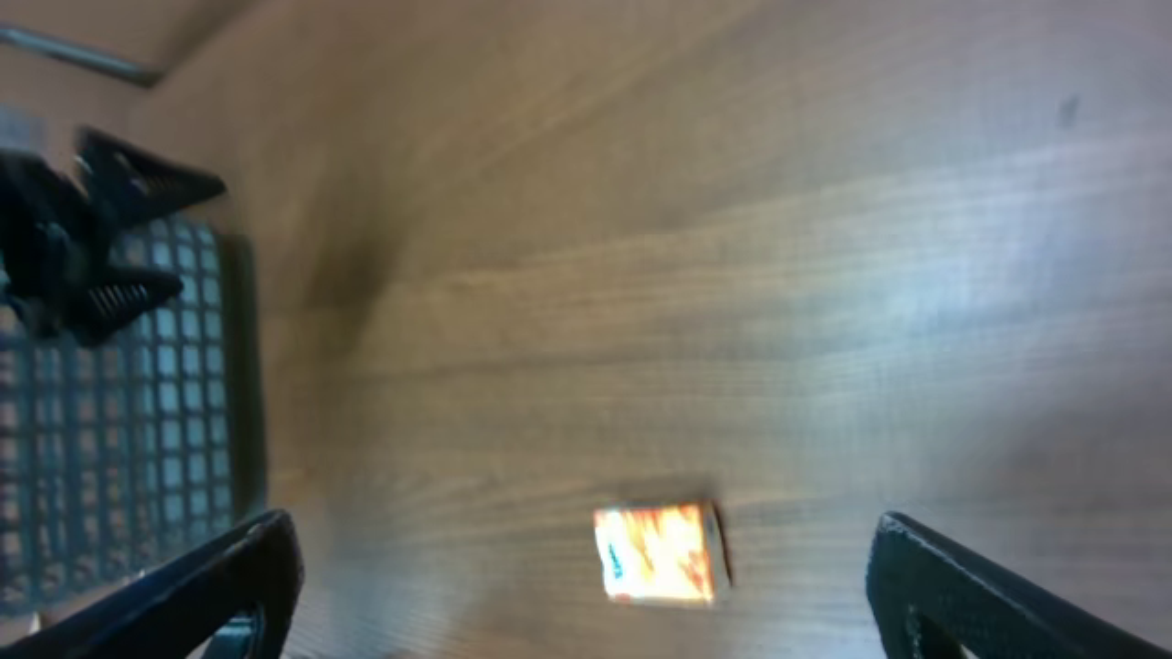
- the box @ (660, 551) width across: 3 inches.
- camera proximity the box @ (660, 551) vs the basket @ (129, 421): The box.
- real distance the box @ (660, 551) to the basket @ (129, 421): 20 inches.
